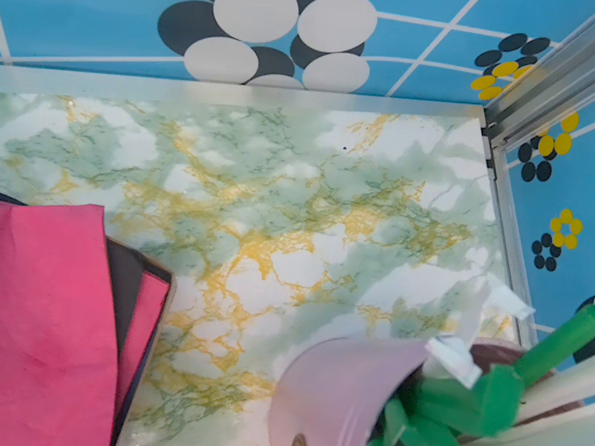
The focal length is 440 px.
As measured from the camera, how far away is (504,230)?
420mm

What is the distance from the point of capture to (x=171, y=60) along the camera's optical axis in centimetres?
33.1

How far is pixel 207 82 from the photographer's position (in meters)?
0.358

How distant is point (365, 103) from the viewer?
381mm

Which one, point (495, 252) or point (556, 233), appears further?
point (556, 233)

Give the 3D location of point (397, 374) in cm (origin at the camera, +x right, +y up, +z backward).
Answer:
(3.6, -5.1, -15.5)

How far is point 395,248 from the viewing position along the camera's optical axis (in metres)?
0.337

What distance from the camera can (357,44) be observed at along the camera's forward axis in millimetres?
328

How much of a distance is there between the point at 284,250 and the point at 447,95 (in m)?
0.209

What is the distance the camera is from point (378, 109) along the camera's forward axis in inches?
15.05

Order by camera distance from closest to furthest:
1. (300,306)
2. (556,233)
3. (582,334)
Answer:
(582,334)
(300,306)
(556,233)

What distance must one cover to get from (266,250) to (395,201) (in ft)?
0.364

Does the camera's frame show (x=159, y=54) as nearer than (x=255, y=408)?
No

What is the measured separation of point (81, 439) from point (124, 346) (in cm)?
4.5

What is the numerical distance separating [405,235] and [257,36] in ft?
0.576

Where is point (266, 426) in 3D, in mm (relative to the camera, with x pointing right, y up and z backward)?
(-19, -125, -284)

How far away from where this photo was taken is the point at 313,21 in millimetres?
305

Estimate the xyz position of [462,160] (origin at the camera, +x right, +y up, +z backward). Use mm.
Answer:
(141, 49, -372)

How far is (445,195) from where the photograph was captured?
35.9 cm

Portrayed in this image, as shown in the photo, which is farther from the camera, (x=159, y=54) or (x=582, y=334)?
(x=159, y=54)

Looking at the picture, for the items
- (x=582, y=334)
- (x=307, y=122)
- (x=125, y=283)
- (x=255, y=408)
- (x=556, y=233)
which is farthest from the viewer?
(x=556, y=233)

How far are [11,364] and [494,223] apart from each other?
0.347 metres

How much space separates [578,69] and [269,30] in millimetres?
231
